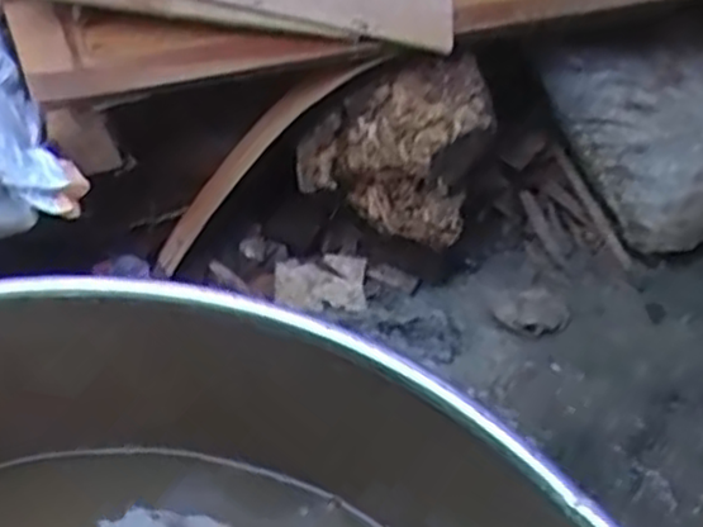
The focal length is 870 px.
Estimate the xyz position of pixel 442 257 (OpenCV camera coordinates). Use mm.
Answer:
(157, -10, 1500)

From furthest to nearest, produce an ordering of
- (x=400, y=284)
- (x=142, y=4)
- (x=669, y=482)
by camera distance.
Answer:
(x=400, y=284)
(x=669, y=482)
(x=142, y=4)

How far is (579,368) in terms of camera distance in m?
1.499

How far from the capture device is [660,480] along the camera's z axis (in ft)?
4.684

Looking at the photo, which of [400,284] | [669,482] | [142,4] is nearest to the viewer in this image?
[142,4]

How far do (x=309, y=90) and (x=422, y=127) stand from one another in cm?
19.3

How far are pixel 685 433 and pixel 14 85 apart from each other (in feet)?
3.929

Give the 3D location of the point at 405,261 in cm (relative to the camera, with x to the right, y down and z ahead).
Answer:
(9.6, -0.3, 154.0)

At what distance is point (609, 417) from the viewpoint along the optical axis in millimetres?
1489

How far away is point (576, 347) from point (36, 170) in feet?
2.995

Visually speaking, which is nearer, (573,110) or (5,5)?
(5,5)

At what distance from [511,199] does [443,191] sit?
308 mm

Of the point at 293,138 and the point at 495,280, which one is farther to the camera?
the point at 495,280

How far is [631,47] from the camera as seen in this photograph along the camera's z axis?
1.411 m

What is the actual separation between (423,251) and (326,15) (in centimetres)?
42.8

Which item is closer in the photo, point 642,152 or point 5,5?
point 5,5

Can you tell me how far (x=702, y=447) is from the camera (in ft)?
4.626

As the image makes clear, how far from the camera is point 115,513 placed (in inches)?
27.14

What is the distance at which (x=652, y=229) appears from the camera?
5.367 feet

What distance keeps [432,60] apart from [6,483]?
2.867 feet

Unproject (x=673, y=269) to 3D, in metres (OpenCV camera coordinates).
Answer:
(0.615, 0.011, 1.670)

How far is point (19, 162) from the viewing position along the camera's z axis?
3.961ft

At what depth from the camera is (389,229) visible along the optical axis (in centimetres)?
151.6
